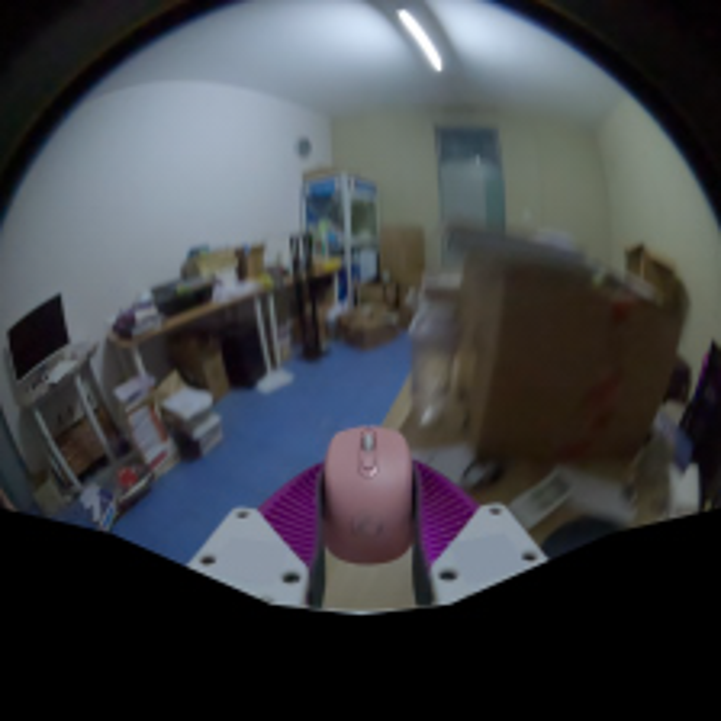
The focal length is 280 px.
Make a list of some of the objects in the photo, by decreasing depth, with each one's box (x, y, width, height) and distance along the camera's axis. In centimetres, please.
1. large cardboard box: [380, 225, 45, 61], 301.8 cm
2. large cardboard box: [341, 306, 58, 45], 265.4 cm
3. black stand: [290, 235, 32, 125], 248.9 cm
4. large cardboard box: [167, 332, 62, 70], 178.6 cm
5. wooden desk: [106, 270, 232, 107], 146.6 cm
6. stack of papers: [113, 377, 41, 29], 113.1 cm
7. clear plastic bottle: [409, 299, 51, 126], 46.9 cm
8. wooden desk: [383, 380, 277, 164], 38.2 cm
9. large cardboard box: [460, 241, 226, 223], 32.2 cm

